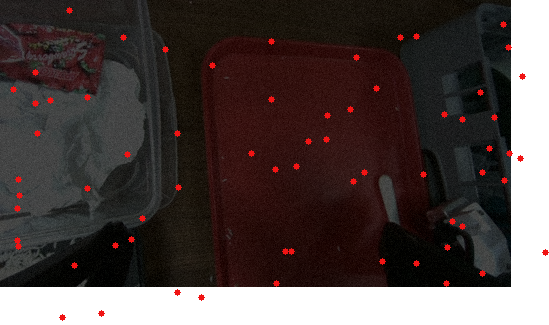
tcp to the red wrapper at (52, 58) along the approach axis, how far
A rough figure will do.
162 mm.
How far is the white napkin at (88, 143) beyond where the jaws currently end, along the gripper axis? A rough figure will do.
121 mm.
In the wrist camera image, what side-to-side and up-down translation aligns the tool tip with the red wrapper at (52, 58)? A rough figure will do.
177 mm to the left and 41 mm up.
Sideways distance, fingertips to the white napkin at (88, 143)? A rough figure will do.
139 mm to the left.
